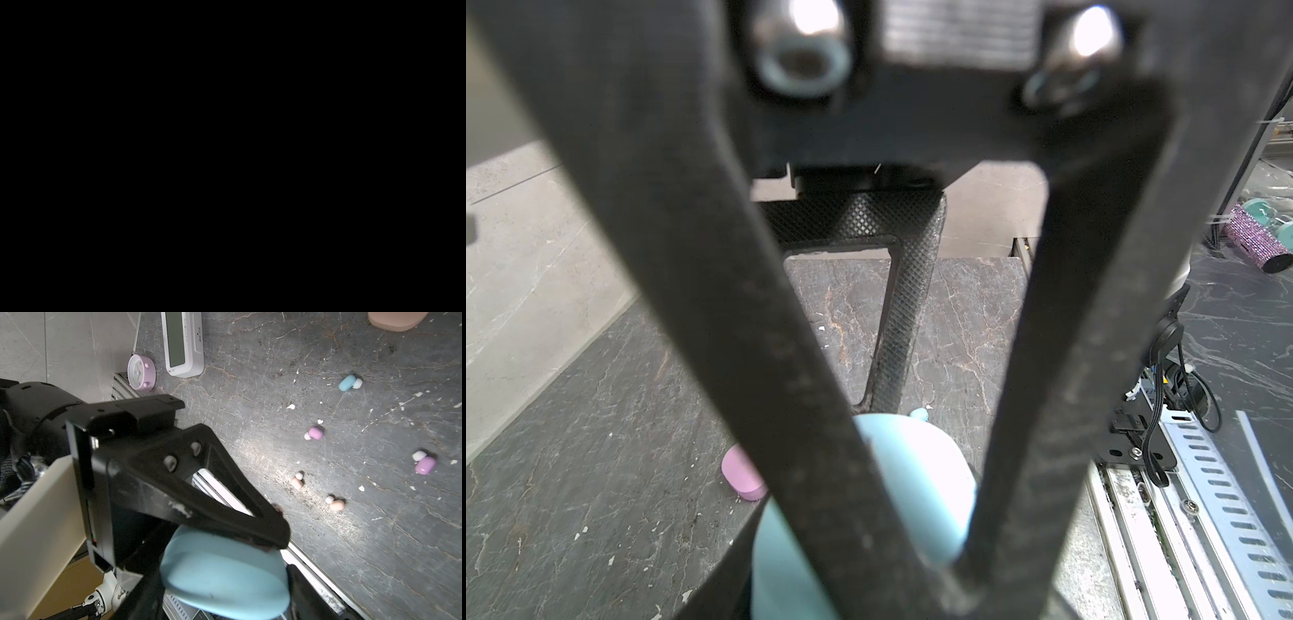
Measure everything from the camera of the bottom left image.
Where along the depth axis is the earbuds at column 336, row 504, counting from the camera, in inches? 11.8 inches
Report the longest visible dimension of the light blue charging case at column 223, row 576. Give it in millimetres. 55 millimetres
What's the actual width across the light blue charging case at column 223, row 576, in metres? 0.033 metres
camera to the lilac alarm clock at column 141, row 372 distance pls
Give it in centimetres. 49.9 centimetres
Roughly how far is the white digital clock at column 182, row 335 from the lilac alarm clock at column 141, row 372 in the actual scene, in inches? 7.0 inches
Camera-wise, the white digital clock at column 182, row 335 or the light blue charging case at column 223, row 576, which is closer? the light blue charging case
